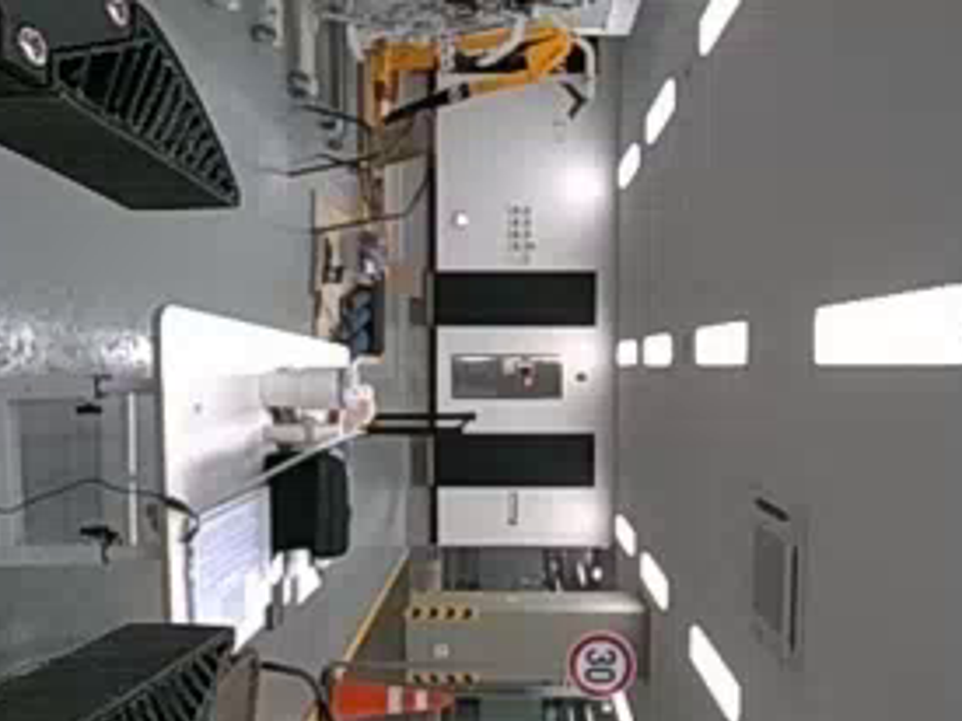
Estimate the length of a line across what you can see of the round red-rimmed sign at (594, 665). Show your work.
True span ~ 46.0 cm
Edge pixels: (568, 665), (634, 665)
Span in pixels = 634 - 568 = 66 px
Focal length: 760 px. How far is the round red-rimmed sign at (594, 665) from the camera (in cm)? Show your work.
Depth = focal length * true span / span in pixels = 760 * 46.0 / 66 = 529.7 cm
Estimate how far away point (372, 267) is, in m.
5.507
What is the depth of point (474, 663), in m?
7.666
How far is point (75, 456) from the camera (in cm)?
212.6
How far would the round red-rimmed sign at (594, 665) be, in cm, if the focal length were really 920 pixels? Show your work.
Depth = focal length * true span / span in pixels = 920 * 46.0 / 66 = 641.2 cm
